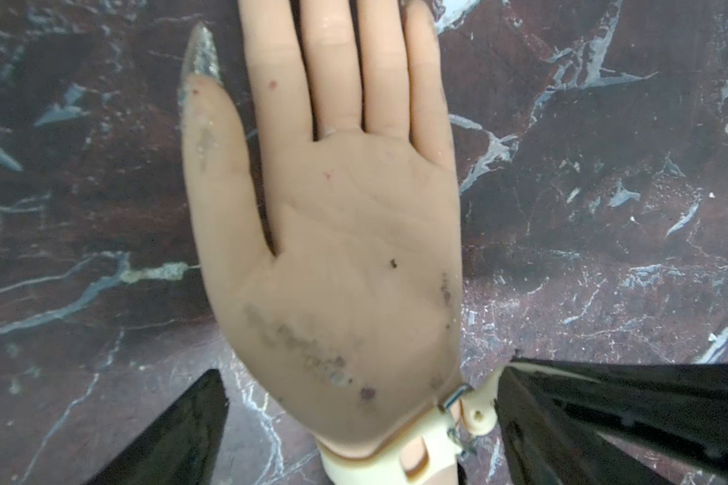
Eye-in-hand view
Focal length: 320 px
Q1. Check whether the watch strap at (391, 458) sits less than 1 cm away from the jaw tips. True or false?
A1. false

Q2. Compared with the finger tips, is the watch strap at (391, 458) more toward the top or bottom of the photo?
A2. bottom

